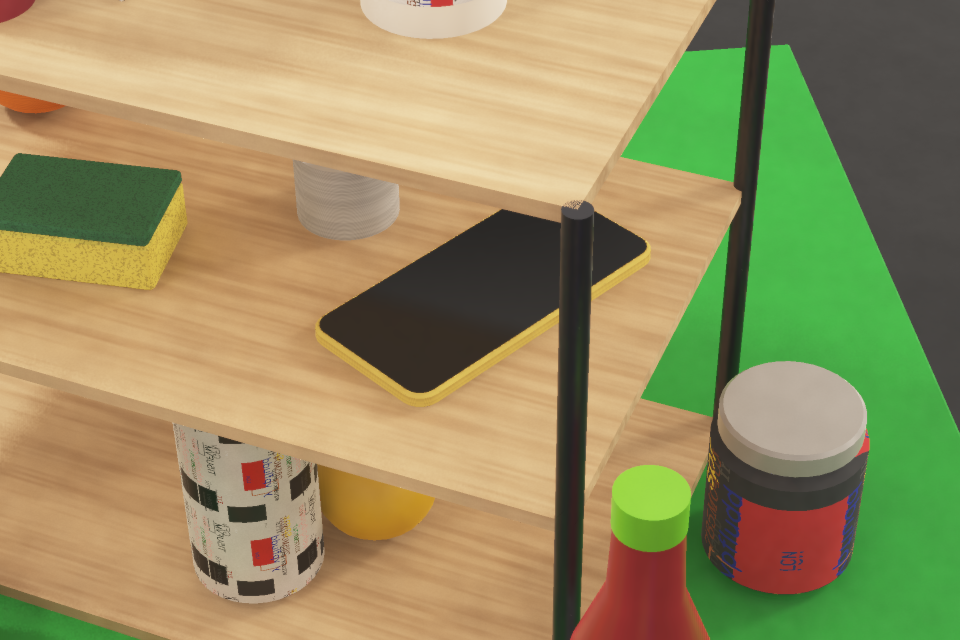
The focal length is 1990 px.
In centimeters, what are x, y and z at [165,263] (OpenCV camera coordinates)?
(-15.2, -2.7, 96.0)

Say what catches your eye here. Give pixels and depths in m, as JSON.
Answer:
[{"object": "sponge", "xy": [89, 220], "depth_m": 0.938}]

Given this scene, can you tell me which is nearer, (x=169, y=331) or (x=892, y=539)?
(x=169, y=331)

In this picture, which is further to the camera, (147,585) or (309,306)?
(147,585)

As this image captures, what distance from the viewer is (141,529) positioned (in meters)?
1.054

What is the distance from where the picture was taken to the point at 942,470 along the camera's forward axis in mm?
1094

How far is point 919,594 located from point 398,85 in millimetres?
421

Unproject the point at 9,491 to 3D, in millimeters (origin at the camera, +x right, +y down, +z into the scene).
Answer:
(-255, 93, 1077)

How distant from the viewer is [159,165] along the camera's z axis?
1.029 m

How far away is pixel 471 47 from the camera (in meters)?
0.810

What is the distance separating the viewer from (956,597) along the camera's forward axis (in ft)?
3.353

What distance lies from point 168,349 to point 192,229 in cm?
9.1

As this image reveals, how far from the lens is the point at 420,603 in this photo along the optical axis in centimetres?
101.2

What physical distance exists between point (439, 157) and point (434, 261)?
0.669 ft

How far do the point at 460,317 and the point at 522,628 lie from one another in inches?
6.99

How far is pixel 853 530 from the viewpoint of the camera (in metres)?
1.016

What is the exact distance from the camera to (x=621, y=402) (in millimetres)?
886

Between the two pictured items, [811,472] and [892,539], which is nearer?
[811,472]
